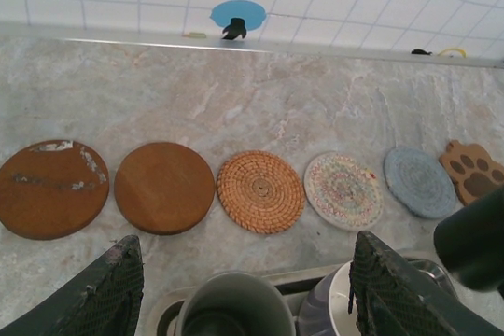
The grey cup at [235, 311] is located 27.4 cm from the end effector's fingertips.
